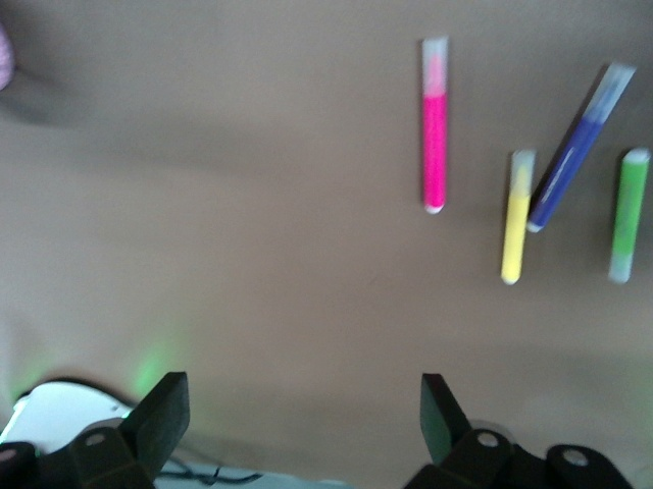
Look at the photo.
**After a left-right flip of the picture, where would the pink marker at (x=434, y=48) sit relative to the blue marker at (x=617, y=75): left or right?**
Right.

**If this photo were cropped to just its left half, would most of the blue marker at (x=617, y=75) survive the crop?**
No.

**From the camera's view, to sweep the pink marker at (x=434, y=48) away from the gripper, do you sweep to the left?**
No.

